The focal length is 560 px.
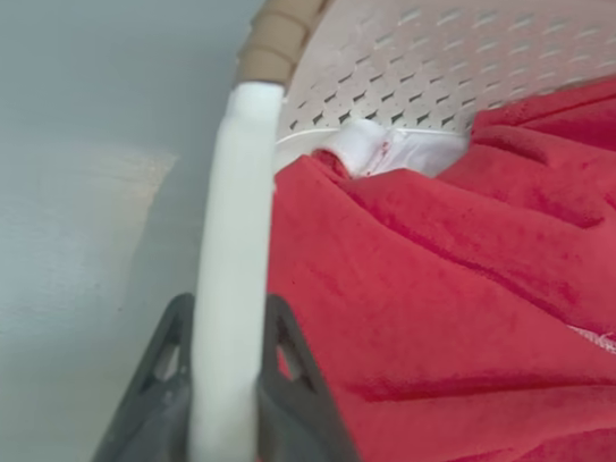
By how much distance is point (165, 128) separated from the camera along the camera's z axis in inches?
8.78

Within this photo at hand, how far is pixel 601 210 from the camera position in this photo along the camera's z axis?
0.187 m

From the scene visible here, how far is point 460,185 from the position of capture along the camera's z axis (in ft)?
0.670

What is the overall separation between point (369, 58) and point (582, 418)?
118 millimetres

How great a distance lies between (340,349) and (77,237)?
4.47 inches

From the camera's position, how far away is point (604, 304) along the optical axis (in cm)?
18.5

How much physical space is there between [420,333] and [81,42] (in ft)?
0.535

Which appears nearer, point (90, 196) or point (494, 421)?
point (494, 421)

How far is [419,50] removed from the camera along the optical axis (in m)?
0.187

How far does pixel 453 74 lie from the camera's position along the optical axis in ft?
0.658

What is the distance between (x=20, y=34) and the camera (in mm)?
201

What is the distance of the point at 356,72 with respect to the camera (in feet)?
0.605

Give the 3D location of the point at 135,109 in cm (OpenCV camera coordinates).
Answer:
(-6.8, -4.8, 21.9)

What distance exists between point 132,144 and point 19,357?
0.093 metres

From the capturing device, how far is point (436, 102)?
21.2 cm

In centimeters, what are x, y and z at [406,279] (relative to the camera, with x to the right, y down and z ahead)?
(2.7, 1.4, 16.4)

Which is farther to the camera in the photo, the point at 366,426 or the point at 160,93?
the point at 160,93

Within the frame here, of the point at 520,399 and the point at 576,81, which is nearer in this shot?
the point at 520,399

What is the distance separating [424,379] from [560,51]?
11.6 centimetres

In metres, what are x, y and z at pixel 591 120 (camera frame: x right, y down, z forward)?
(0.096, -0.037, 0.211)

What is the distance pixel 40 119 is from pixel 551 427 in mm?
194
